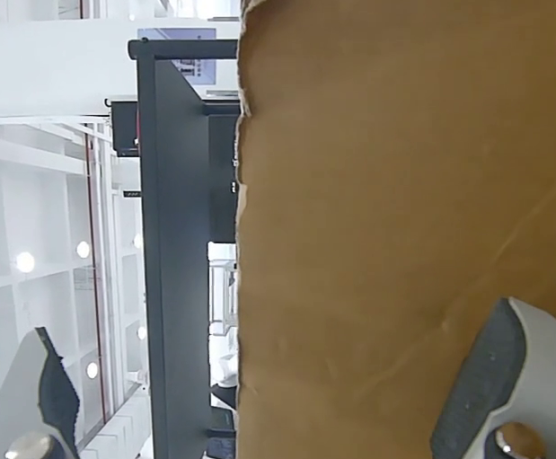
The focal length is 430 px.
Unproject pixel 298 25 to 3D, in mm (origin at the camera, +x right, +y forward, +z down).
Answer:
(5, 126, -54)

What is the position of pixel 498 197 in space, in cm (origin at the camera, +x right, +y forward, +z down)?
(6.2, 12.3, -0.8)

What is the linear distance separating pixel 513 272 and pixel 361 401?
5.9 cm

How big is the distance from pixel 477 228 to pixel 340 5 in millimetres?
72

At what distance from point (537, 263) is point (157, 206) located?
58.3 centimetres

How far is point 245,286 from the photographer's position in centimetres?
13.3

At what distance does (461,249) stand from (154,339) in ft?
2.00

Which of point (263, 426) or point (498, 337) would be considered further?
point (263, 426)

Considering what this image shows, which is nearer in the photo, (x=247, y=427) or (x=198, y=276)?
(x=247, y=427)

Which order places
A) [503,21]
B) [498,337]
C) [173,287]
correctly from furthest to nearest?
[173,287] → [503,21] → [498,337]

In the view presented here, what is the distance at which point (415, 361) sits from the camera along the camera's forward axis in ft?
0.42

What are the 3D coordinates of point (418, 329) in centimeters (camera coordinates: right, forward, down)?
(4.1, 12.7, 3.2)

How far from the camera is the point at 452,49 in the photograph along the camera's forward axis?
12.2cm

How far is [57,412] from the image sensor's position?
3.71 inches

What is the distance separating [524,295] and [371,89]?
0.241 ft

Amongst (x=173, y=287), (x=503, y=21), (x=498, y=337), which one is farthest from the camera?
(x=173, y=287)

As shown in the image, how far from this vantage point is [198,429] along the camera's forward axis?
2.763 ft

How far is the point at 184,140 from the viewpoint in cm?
77.3

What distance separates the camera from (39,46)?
371.4cm

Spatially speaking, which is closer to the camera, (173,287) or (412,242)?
(412,242)

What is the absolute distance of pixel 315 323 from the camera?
131 millimetres

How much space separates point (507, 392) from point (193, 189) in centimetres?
77.2

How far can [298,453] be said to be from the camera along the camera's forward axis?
13.4 cm
